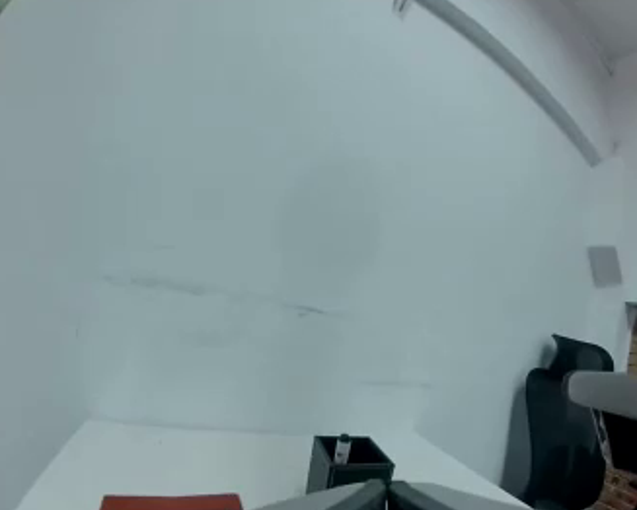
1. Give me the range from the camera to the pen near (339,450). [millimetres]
279 millimetres
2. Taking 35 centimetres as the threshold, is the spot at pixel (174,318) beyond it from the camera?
Yes
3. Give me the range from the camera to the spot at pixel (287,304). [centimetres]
61.5 centimetres
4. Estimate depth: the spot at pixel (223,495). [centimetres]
26.9 centimetres
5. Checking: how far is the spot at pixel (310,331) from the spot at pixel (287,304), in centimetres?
7.7 centimetres
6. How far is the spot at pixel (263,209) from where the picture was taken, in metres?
0.629 metres
